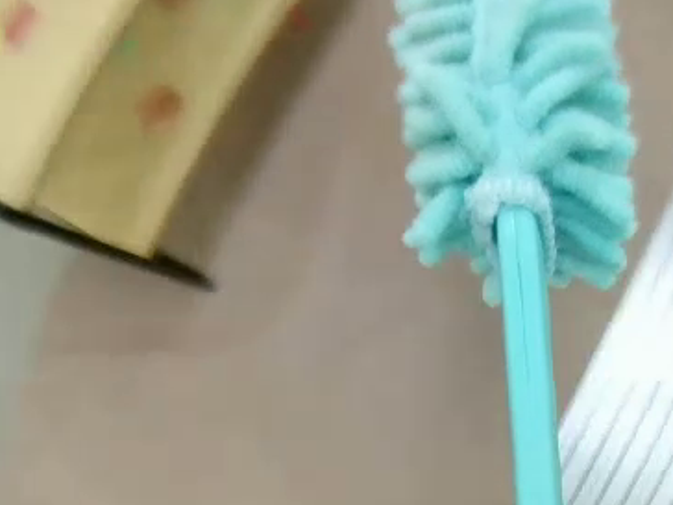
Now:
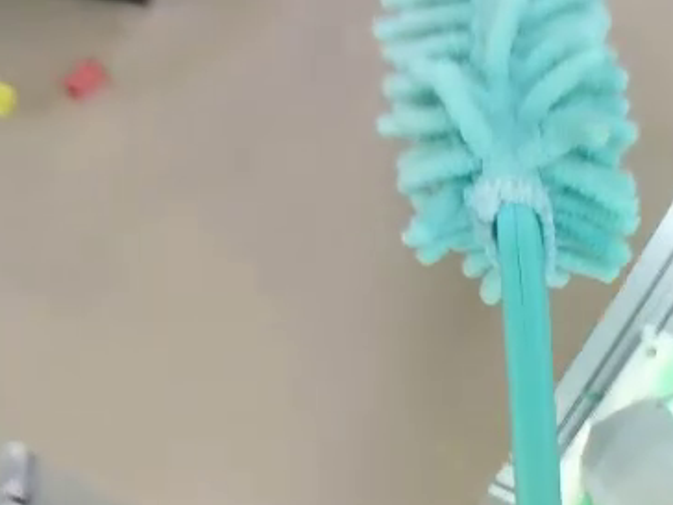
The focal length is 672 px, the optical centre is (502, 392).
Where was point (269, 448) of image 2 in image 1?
out of view
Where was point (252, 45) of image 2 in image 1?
[279, 327]
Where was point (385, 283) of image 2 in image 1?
[361, 492]
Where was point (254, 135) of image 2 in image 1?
[278, 387]
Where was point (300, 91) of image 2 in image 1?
[309, 360]
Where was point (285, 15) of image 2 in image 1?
[301, 309]
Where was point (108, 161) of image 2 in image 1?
[178, 394]
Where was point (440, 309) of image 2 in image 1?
out of view
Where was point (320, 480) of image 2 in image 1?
out of view
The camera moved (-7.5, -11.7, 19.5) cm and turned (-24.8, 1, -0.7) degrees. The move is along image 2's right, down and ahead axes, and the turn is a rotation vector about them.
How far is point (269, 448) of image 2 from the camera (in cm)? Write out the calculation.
Match in image 1: out of view, so can't triangulate
Estimated depth ~ 51.2 cm
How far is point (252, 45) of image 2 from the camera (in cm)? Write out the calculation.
Match in image 1: (279, 327)
Lens distortion: too large to triangulate
Estimated depth ~ 38.5 cm
